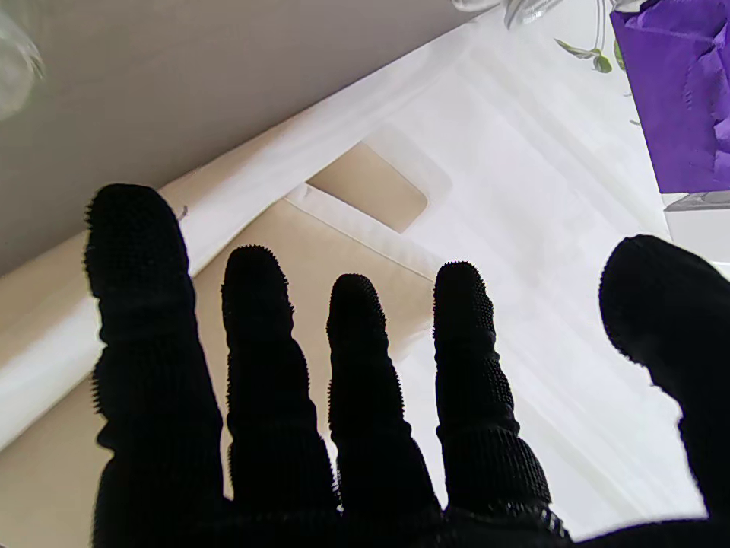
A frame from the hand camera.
camera depth of the spot at pixel (268, 57):
13.6 in
distance from camera to the spot at pixel (706, 221):
7.9 in
the spot at pixel (200, 245)/the spot at pixel (42, 99) farther from lens:
The spot at pixel (200, 245)
depth reading for the spot at pixel (144, 50):
9.7 in
